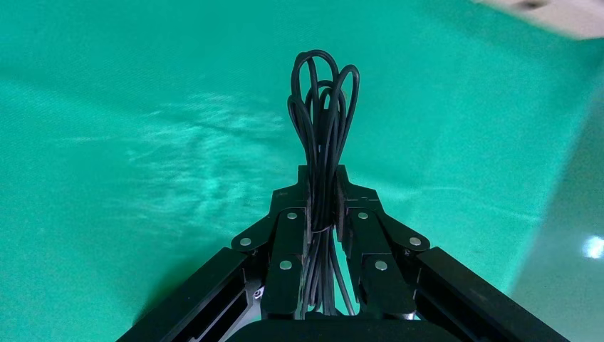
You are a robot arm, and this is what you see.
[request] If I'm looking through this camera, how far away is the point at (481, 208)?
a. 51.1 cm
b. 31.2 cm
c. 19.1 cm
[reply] b.
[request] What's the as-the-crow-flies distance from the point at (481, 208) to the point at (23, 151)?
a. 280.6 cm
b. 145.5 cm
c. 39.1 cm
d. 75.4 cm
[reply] c.
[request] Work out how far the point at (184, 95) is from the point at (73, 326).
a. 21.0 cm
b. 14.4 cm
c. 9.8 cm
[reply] a.
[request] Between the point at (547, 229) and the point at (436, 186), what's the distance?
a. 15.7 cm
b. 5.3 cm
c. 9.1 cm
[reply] a.
